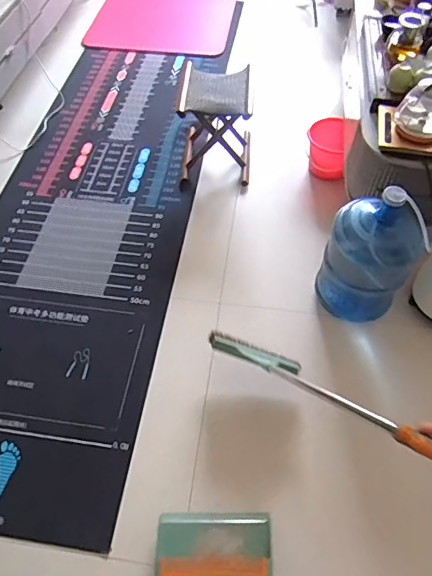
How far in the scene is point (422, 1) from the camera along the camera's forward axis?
164.8 cm

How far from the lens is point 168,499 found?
1262 mm

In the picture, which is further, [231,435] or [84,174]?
[84,174]

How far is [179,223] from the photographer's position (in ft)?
5.768

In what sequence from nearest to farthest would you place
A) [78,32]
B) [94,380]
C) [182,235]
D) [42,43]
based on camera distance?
[94,380], [182,235], [42,43], [78,32]

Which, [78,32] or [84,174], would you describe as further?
[78,32]

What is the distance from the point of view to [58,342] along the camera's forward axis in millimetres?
1471

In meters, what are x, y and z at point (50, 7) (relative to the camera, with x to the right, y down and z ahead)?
(-0.758, -1.282, 2.101)

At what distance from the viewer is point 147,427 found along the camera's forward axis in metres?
1.353

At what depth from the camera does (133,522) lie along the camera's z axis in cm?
122.8

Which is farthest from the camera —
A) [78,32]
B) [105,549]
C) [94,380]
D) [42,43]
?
[78,32]

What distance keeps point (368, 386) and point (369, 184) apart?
0.648m

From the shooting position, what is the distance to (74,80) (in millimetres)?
2217

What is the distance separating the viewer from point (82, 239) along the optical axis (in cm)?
172.5

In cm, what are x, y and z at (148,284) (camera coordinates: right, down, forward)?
(-23.7, -1.2, 161.3)

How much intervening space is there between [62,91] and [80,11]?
0.561 m

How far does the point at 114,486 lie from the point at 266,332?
644mm

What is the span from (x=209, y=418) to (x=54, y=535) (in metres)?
0.515

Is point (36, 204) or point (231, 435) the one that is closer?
point (231, 435)

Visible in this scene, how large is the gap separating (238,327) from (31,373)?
0.669 m

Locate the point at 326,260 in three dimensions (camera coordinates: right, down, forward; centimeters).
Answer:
(34.5, -8.4, 142.9)

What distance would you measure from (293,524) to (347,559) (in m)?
0.164

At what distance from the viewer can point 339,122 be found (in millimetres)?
1795
